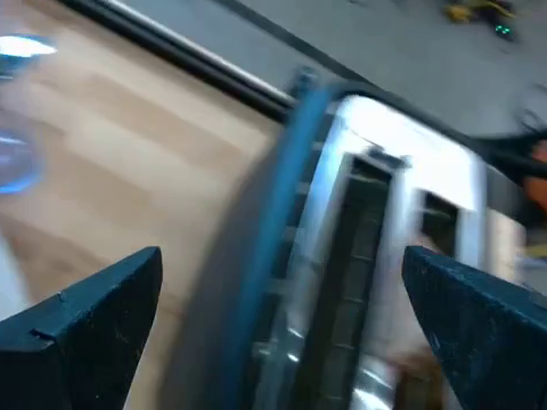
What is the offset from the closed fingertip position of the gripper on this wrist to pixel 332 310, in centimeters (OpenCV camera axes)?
(2.0, 2.9, 6.0)

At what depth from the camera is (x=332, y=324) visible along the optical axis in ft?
0.549

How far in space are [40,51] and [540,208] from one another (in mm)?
2378

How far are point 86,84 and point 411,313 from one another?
36.3cm

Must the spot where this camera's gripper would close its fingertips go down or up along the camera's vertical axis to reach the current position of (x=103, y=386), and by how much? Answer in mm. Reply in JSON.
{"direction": "down", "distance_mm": 18}

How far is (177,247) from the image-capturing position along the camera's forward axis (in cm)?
33.6

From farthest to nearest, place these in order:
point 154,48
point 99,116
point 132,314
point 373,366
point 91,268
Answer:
point 154,48 > point 99,116 > point 91,268 > point 373,366 > point 132,314

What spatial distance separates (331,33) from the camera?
5.754 feet

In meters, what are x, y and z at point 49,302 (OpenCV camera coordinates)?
(-0.043, 0.019, 0.069)

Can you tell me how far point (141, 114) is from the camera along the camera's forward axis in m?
0.375

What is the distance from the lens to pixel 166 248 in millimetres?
333

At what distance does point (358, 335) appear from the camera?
0.168m

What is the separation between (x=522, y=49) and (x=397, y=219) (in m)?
2.613

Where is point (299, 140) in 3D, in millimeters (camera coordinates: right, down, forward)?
(14, -36, 207)

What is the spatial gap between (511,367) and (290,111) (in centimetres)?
37.6

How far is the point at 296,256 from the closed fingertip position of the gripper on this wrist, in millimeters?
67

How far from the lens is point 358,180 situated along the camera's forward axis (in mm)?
204

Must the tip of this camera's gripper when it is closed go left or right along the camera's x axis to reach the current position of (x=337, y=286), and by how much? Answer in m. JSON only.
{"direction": "right", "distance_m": 0.024}

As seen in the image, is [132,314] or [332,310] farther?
[332,310]

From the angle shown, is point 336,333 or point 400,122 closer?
point 336,333

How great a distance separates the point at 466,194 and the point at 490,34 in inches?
96.65

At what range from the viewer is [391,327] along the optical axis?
173 millimetres

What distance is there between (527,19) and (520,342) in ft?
9.781

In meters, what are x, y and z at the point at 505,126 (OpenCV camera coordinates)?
(1.165, -0.393, 1.903)

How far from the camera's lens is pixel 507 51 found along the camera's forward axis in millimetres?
2157

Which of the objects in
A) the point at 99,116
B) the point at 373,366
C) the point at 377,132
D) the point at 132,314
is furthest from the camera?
the point at 99,116

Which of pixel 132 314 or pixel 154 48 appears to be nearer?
pixel 132 314
